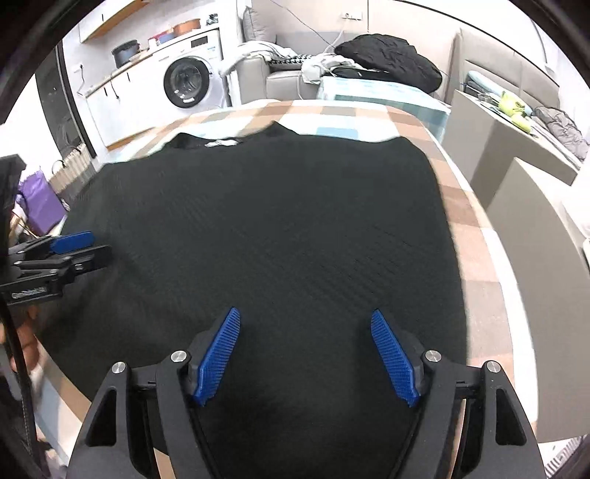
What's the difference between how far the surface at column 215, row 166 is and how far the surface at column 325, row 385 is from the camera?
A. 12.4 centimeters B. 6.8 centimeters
A. 12.4 centimeters
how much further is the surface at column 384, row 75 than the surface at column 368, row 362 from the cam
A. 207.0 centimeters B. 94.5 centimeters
B. 94.5 centimeters
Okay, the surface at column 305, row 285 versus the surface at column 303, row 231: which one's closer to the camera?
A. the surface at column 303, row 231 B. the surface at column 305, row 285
B. the surface at column 305, row 285
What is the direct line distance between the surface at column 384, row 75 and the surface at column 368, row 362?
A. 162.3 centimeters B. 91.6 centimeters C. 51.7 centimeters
A. 162.3 centimeters
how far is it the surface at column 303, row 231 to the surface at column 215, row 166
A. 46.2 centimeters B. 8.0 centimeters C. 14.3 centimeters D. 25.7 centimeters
C. 14.3 centimeters
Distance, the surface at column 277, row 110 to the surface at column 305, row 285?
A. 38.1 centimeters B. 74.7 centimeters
A. 38.1 centimeters
